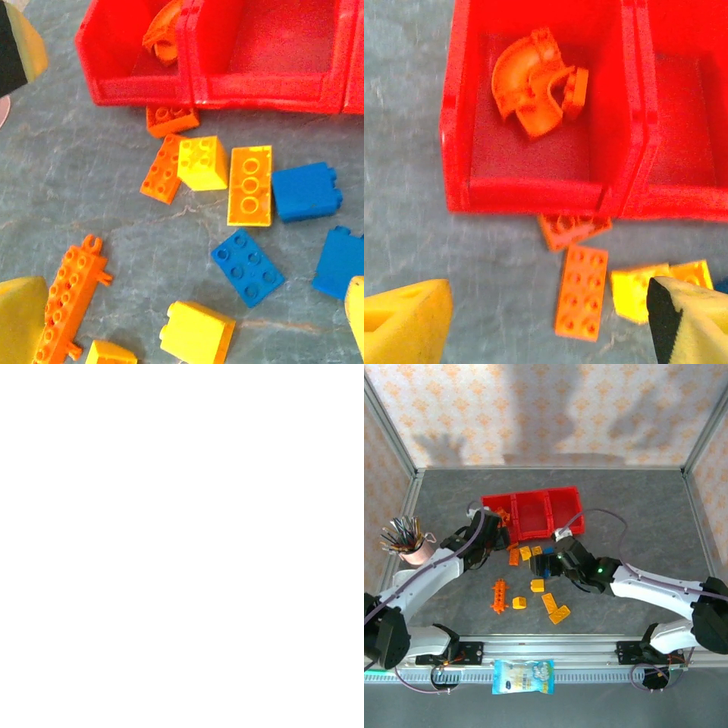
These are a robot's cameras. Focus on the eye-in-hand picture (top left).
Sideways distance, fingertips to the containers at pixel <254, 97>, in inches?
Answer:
right by 1.8in
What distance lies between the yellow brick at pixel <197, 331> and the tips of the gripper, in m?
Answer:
0.123m
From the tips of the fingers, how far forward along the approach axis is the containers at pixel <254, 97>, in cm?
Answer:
17.6cm
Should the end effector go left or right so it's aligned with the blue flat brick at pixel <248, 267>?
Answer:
right
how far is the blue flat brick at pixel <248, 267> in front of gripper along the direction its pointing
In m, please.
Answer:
0.094m
